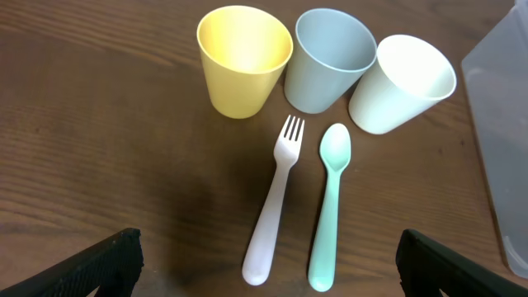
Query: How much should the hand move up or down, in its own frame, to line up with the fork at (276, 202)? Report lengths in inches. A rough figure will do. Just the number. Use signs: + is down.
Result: 3
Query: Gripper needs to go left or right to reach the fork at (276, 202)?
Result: right
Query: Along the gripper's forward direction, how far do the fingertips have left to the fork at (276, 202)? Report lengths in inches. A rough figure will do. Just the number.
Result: 5
